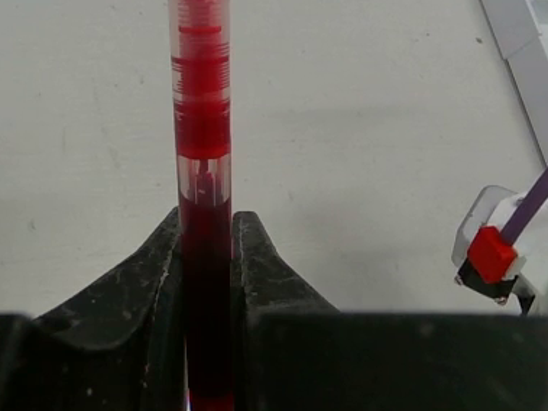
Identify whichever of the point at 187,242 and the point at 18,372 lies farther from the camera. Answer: The point at 187,242.
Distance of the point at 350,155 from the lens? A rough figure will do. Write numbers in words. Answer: Forty-two centimetres.
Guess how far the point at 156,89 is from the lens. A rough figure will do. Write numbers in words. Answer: Thirty-seven centimetres.
